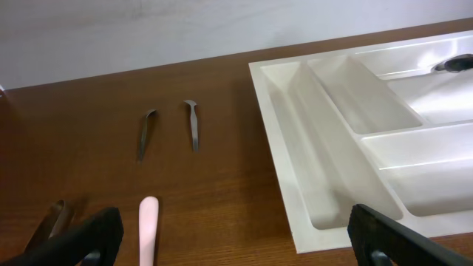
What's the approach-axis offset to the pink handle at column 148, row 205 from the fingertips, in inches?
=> Estimated 5.4 inches.
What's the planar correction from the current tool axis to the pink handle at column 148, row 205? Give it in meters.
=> The gripper should go 0.101 meters to the left and 0.122 meters down.
